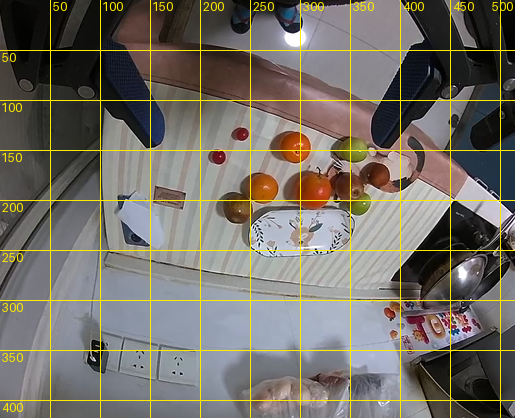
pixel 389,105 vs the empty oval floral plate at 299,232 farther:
empty oval floral plate at 299,232
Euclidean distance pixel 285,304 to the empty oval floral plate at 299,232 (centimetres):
24.3
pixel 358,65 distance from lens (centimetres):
105.2
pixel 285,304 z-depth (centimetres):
71.5
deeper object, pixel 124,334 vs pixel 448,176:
pixel 448,176
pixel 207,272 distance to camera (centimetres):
70.8
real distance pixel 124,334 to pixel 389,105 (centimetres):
63.3
